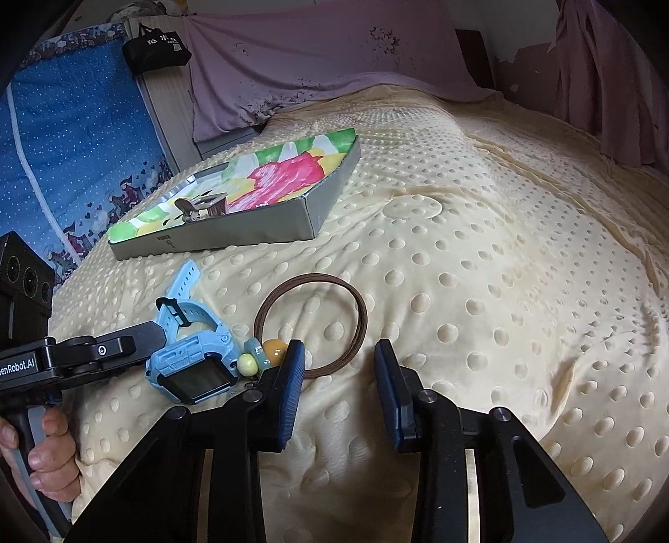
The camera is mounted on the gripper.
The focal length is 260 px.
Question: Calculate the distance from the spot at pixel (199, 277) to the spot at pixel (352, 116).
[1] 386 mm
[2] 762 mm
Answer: 2

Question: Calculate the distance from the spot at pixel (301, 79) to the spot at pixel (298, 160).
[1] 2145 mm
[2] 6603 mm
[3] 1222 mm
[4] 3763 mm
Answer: 3

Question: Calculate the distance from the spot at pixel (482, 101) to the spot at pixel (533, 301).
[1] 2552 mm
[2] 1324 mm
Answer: 2

